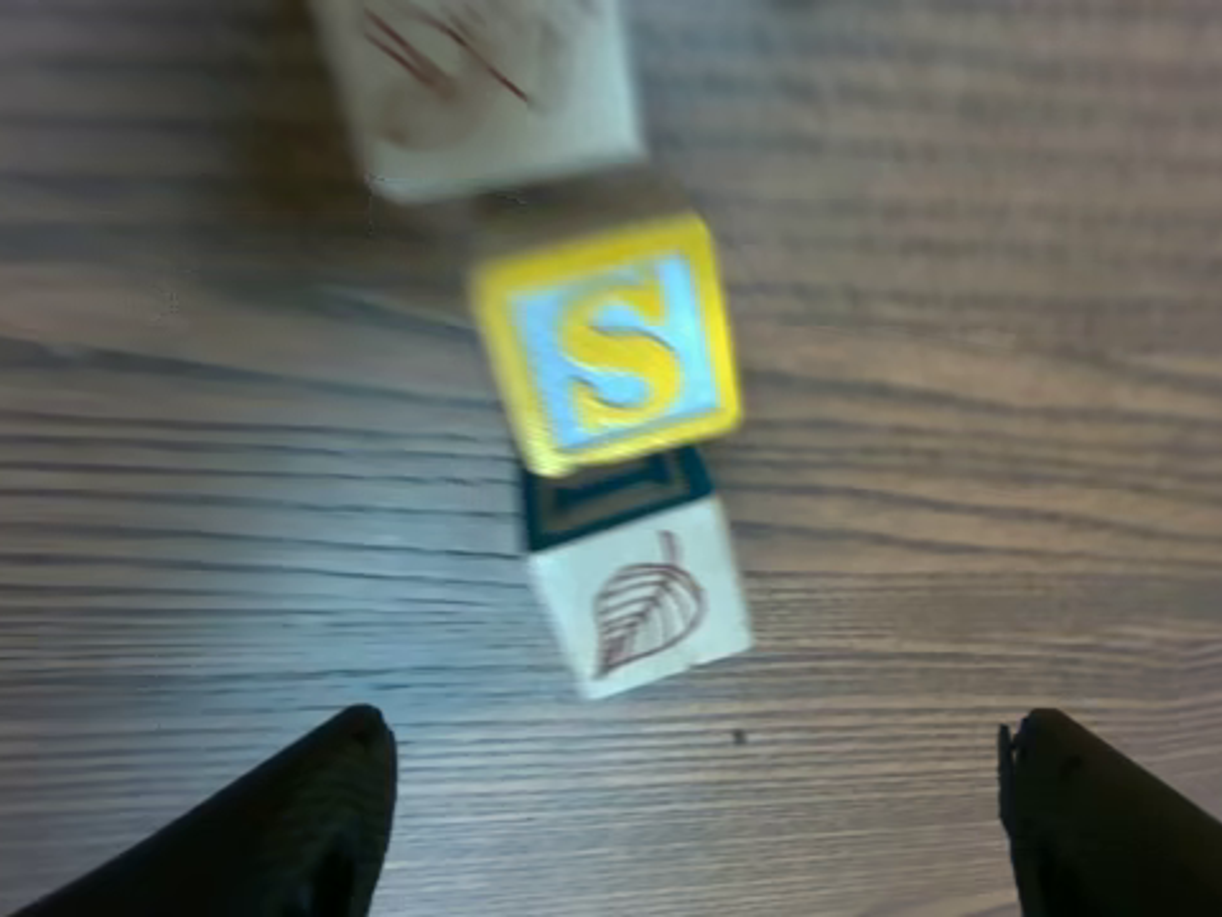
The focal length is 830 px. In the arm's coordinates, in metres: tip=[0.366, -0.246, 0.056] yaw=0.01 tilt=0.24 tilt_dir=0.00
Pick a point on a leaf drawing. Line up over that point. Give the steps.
Leaf drawing: at (647, 602)
Going straight down, the gripper lands at: (631, 579)
Error right in the image ≈ 0.003 m
Error up in the image ≈ -0.005 m
Image right, in the arm's axes = (cos(yaw), sin(yaw)) = (cos(0.01), sin(0.01)) = (1.000, 0.010)
Image up, in the arm's axes = (-sin(yaw), cos(yaw)) = (-0.010, 1.000)
Move = error right × image right + error up × image up = 0.003 × (1.000, 0.010) + (-0.005) × (-0.010, 1.000) = (0.003, -0.005) m
Goal = tip + move = (0.366, -0.246) + (0.003, -0.005) = (0.369, -0.251) m
Length of the move = √(0.003² + (-0.005)²) = 0.006 m
Lined up already (within 0.02 m)? 0.006 < 0.02, so yes
